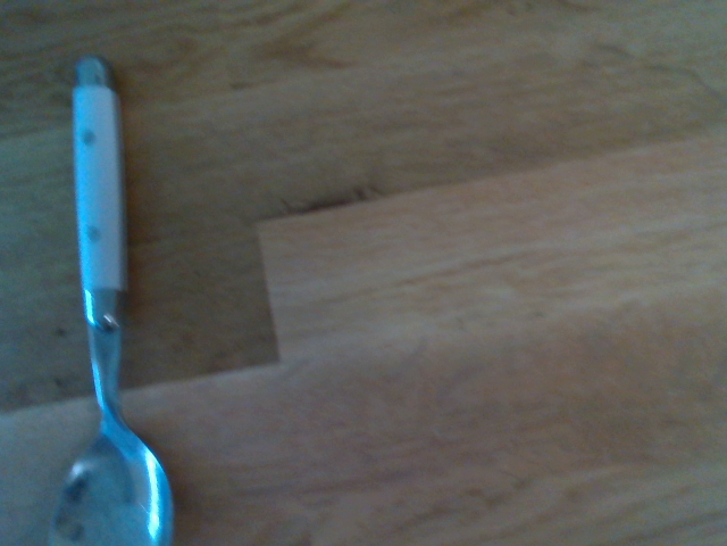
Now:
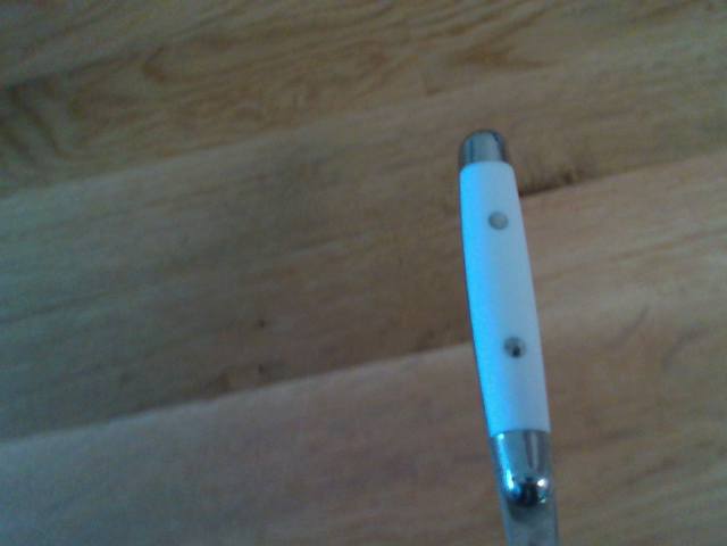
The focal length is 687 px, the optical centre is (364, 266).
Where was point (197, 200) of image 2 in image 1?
[5, 196]
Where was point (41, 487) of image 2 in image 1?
out of view
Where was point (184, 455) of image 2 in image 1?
out of view
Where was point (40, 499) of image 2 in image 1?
out of view
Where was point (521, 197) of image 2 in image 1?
[320, 214]
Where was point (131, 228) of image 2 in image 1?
out of view
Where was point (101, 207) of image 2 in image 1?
out of view
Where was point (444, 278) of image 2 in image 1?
[237, 290]
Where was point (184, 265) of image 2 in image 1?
out of view
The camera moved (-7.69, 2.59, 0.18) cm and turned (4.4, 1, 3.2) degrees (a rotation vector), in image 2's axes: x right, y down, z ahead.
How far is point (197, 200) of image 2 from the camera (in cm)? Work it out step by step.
Same point in image 1: (5, 196)
Lens distortion: small
Without the rotation = (5, 196) rotated by (-4.4, -1, -3.2) degrees = (-11, 269)
Parallax in x = -11 - 197 = -208 px
Pixels from centre = -11 - 364 = -375 px
Depth = (focal length * move right - pixels from centre * move ahead) / parallax = (687 * (-7.69) - (-375) * 0.18) / (-208) = (-5283.03 - (-67.5)) / (-208) = -5215.53 / (-208) = 25.1 cm
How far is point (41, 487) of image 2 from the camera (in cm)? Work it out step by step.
Same point in image 1: out of view, so can't triangulate
Depth: about 24.1 cm
